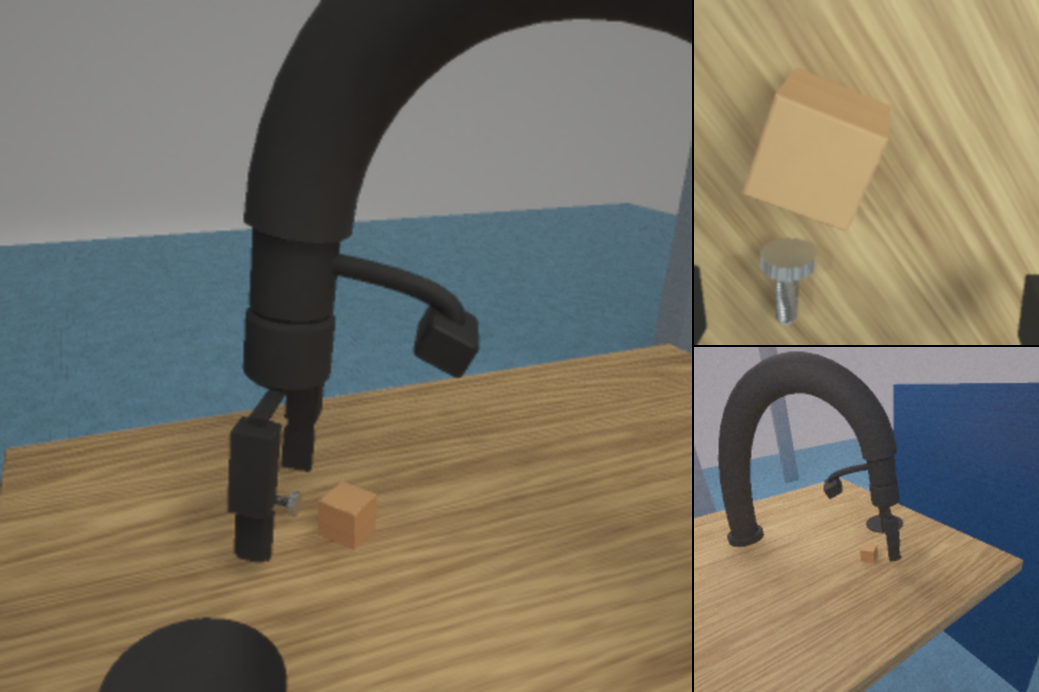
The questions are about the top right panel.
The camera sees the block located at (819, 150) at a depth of 139 mm.
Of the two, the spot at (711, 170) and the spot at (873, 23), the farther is the spot at (711, 170).
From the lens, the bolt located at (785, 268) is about 171 mm away.
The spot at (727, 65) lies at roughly 163 mm from the camera.
